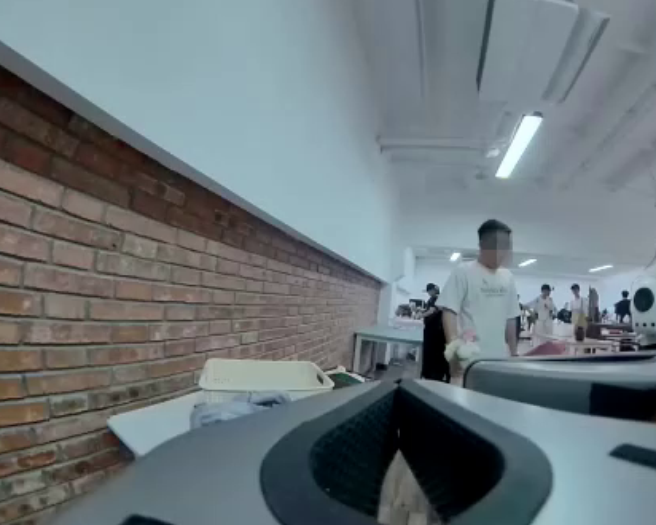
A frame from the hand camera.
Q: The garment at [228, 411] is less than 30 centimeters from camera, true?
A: No.
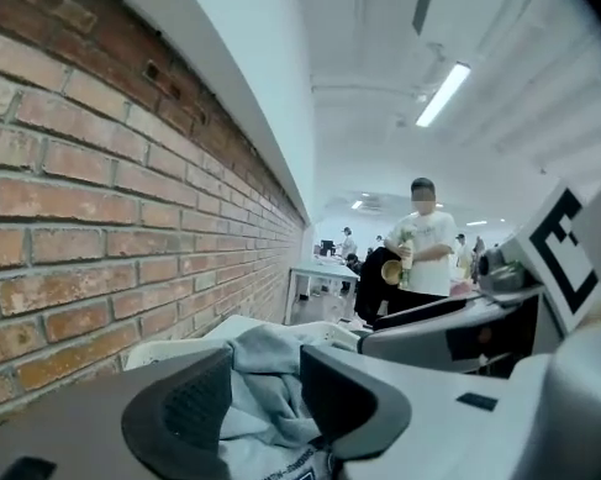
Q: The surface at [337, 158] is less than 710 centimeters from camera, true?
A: Yes.
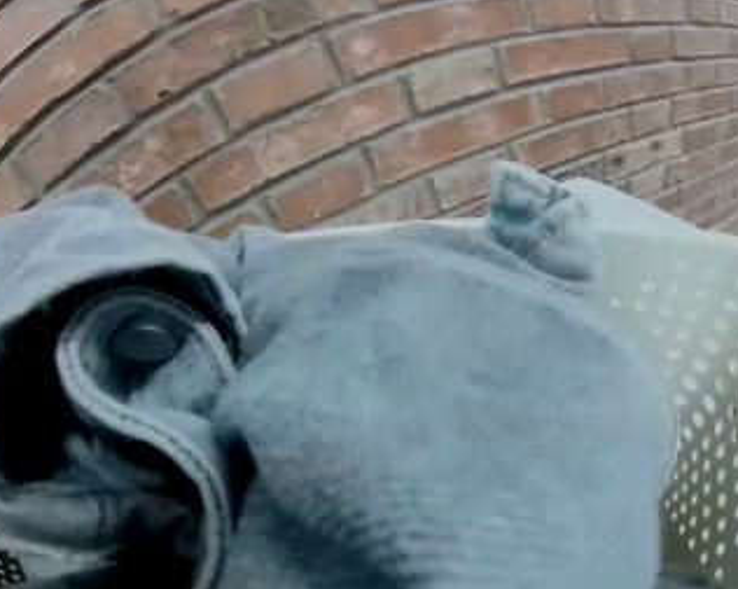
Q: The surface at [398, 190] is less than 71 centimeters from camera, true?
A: Yes.
